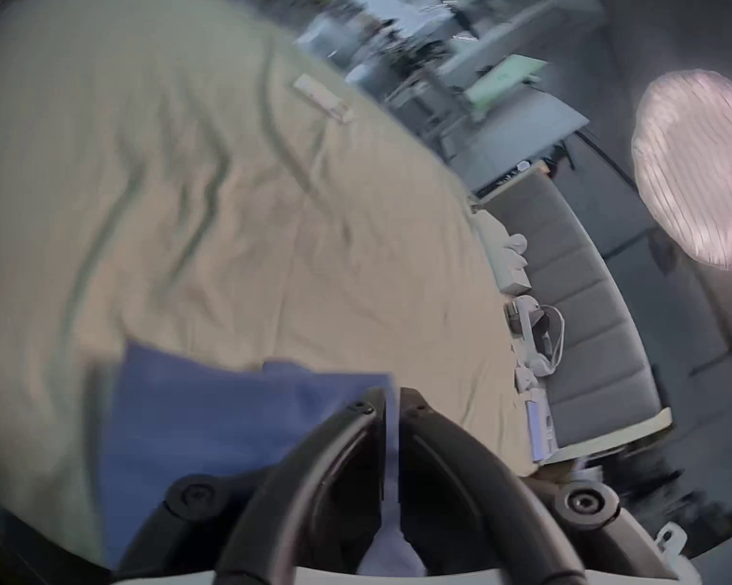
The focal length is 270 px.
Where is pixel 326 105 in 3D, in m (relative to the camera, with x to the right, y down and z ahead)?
(-0.101, -0.409, 0.506)

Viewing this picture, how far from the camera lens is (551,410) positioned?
67.7 centimetres

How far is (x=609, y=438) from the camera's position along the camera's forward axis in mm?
506

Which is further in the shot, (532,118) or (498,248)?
(532,118)

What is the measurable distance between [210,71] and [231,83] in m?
0.05

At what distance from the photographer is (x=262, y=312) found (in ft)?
0.75

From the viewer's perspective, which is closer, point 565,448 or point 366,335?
point 366,335

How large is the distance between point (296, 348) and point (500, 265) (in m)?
0.73

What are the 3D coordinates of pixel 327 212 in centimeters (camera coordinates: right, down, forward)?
(-5.3, -10.6, 35.1)

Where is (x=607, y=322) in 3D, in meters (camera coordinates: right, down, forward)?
(0.750, 0.113, 0.622)

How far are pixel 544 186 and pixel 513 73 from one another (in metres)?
3.49

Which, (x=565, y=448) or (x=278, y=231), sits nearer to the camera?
(x=278, y=231)

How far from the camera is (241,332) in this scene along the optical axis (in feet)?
0.68

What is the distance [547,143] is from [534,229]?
2.08m

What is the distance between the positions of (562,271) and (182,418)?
1062 millimetres

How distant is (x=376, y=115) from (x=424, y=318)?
27.05 inches

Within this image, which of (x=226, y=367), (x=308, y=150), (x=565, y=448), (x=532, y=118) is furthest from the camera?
(x=532, y=118)

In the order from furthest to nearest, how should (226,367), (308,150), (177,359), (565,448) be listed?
(565,448), (308,150), (226,367), (177,359)

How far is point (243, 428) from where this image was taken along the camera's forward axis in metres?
0.17

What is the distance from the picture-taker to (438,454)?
0.07 meters

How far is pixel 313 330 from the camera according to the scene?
0.26m

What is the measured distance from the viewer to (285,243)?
10.98 inches

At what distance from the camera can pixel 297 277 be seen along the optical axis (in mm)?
272
